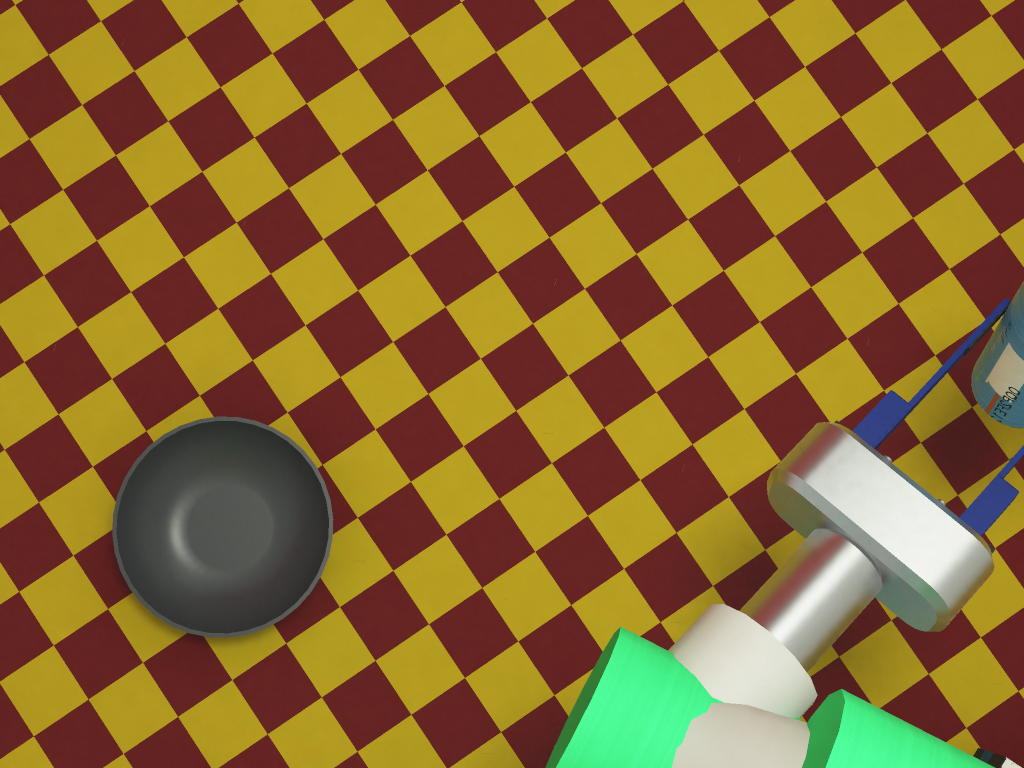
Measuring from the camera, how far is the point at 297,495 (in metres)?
1.293

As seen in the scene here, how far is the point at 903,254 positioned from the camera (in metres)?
1.328

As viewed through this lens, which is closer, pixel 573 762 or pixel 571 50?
pixel 573 762

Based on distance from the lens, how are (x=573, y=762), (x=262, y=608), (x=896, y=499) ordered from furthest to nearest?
(x=262, y=608) > (x=896, y=499) > (x=573, y=762)

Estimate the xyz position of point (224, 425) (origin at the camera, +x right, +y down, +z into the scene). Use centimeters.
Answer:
(-20.5, 3.0, 127.8)

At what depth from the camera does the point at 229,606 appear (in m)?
1.282

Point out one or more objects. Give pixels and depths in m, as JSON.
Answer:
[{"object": "bowl", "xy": [222, 527], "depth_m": 1.297}]

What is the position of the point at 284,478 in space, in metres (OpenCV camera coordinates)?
(-0.165, 0.068, 1.296)

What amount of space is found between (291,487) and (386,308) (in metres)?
0.149

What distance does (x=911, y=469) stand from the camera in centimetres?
131.0

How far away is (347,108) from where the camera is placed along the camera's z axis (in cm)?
133.8

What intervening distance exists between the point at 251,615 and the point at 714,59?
534 millimetres

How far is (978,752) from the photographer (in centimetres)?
127.9

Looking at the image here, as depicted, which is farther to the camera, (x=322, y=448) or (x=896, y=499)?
(x=322, y=448)

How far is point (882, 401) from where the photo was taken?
93.3 cm

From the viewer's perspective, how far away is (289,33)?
4.409ft

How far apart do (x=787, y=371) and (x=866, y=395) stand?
0.060 meters

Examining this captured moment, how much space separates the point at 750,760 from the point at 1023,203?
67.5 cm
